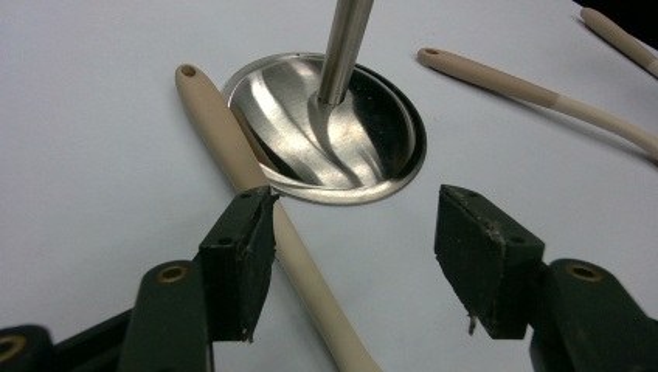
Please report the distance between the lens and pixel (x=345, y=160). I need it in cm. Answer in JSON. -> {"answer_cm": 21.0}
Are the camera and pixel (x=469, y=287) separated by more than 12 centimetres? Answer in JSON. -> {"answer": false}
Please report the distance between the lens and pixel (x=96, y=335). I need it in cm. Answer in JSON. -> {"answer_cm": 6.2}
